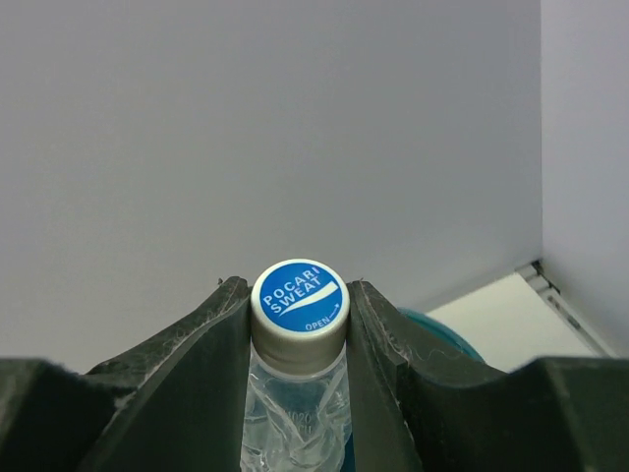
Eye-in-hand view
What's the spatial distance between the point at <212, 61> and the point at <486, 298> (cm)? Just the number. 53.8
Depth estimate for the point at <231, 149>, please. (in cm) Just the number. 46.1
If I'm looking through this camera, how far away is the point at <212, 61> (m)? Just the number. 0.399
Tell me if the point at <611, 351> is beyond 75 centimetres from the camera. no
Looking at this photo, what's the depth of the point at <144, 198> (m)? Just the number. 0.472
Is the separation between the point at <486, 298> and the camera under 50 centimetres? no
